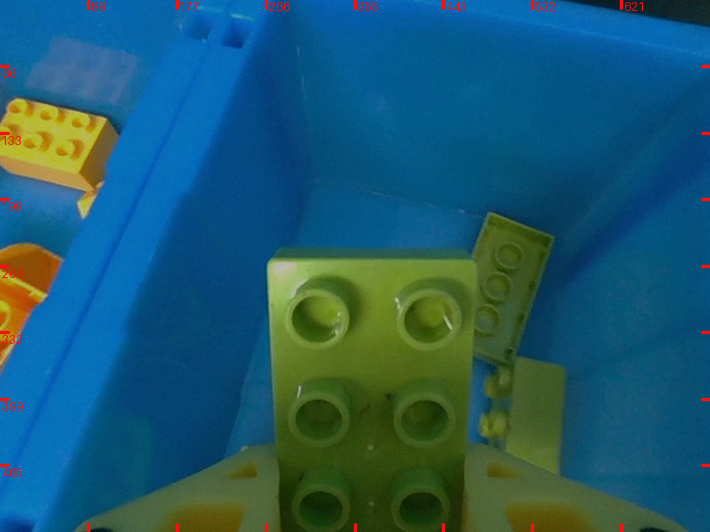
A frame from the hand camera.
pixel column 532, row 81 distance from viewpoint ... 16.3cm
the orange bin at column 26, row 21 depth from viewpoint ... 20.7cm
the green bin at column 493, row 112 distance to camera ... 17.9cm
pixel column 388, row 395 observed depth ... 8.0cm
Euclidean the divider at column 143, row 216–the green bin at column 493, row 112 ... 12.1cm
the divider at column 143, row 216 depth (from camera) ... 12.6cm
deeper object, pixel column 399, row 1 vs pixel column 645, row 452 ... Pixel column 399, row 1
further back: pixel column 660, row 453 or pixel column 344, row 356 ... Pixel column 660, row 453
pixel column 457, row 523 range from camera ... 8.0cm
